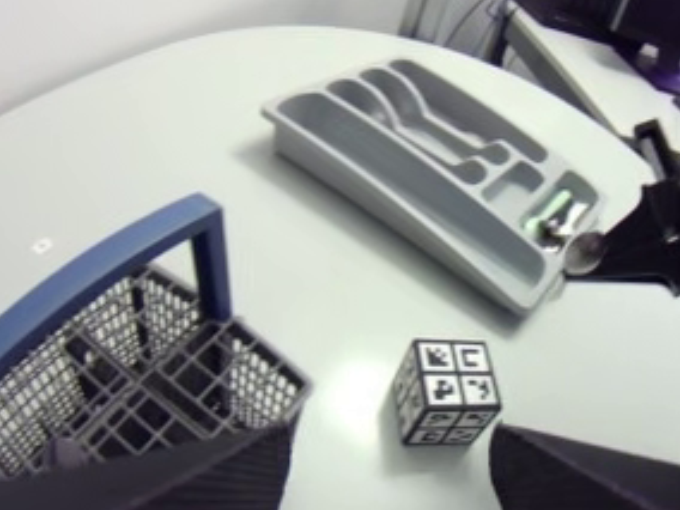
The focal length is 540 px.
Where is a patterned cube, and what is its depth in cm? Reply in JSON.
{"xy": [446, 396], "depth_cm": 37.7}
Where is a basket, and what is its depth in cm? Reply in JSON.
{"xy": [116, 369], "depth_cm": 26.9}
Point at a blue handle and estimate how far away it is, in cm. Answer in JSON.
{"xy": [185, 221], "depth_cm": 21.6}
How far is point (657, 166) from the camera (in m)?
0.328
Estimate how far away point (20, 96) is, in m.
0.576
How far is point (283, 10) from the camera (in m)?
0.931
